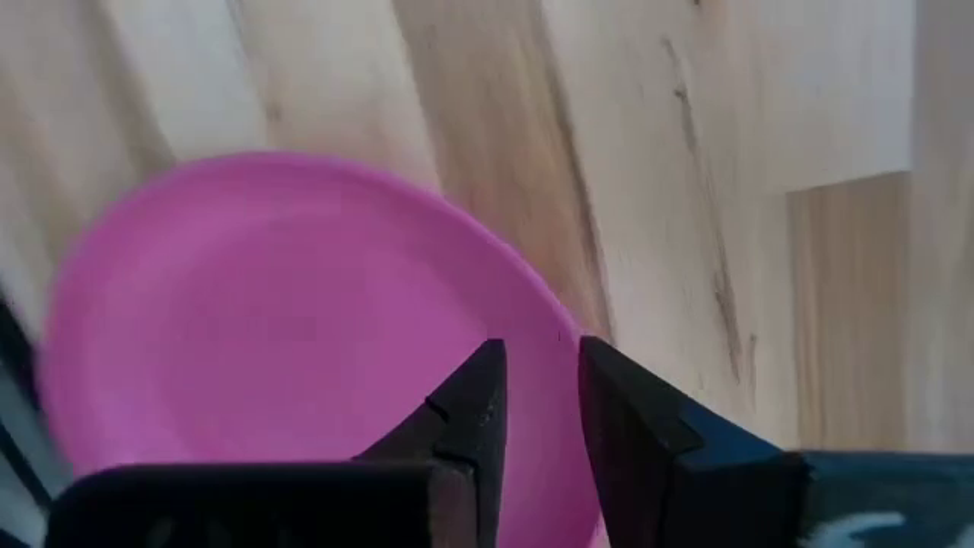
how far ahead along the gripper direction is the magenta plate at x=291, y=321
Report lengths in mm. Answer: About 59 millimetres.
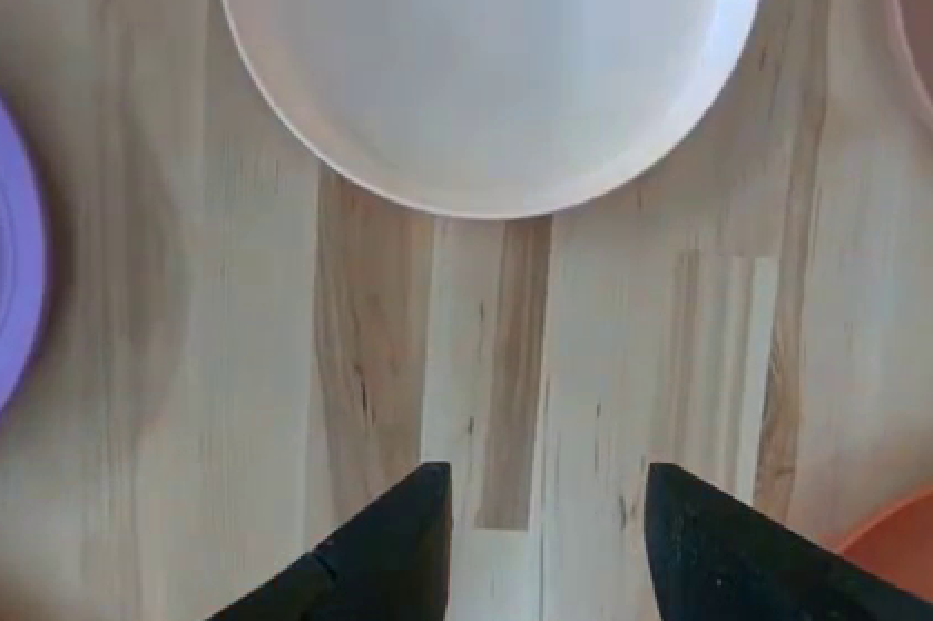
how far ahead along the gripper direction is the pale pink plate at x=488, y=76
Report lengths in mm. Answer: About 190 millimetres.
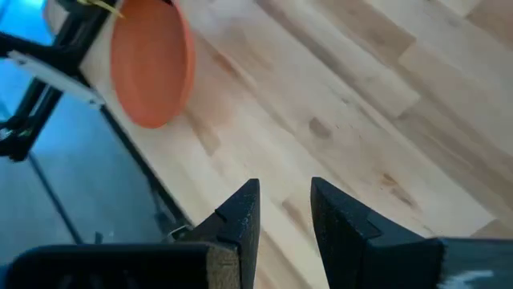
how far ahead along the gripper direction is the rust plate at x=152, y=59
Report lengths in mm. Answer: About 371 millimetres.
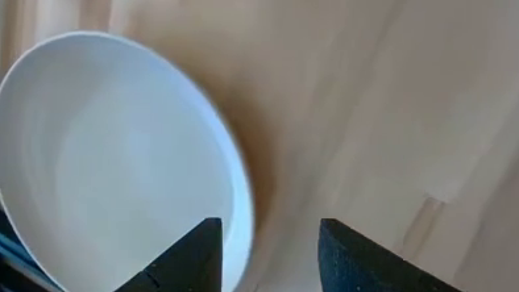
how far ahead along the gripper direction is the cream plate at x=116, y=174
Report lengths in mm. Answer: About 182 millimetres.
